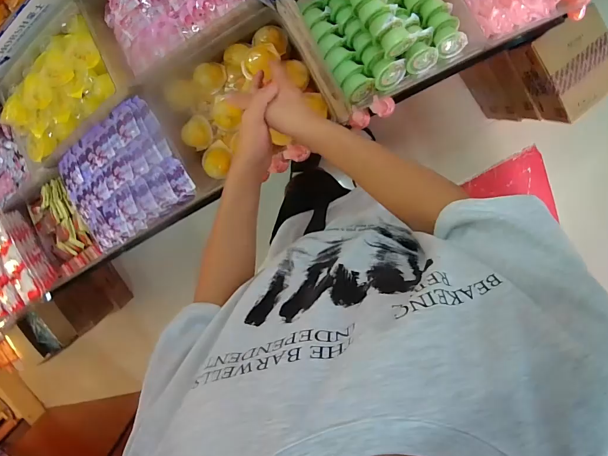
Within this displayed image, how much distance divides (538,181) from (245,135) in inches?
58.56

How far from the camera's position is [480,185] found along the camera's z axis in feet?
4.61

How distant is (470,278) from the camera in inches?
10.23

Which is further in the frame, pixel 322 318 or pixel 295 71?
pixel 295 71

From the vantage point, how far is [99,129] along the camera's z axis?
648 mm

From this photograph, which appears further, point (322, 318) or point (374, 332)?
point (322, 318)

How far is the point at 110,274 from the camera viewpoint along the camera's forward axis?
155.2cm

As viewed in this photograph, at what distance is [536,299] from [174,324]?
0.38 meters

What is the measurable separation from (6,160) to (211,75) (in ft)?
2.00

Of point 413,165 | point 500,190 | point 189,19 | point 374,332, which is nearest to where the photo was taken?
point 374,332

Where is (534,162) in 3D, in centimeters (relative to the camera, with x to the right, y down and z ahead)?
(104.1, -27.0, 136.9)

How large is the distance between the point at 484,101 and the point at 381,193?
1.04m

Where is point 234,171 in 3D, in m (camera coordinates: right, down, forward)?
(-0.089, -0.071, 0.455)

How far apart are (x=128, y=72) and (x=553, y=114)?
108.7 centimetres

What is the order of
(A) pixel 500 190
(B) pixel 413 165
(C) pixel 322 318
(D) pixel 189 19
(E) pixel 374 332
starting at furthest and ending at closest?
(A) pixel 500 190, (D) pixel 189 19, (B) pixel 413 165, (C) pixel 322 318, (E) pixel 374 332

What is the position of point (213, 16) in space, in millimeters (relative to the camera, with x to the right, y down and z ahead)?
(-152, -358, 528)

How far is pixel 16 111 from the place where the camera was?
571 millimetres

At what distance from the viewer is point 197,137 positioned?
68.1 cm

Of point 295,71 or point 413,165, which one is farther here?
point 295,71

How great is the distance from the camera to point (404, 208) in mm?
442

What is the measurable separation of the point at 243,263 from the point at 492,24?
666mm

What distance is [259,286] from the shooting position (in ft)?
1.30

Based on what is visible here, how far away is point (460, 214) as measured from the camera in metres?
0.36
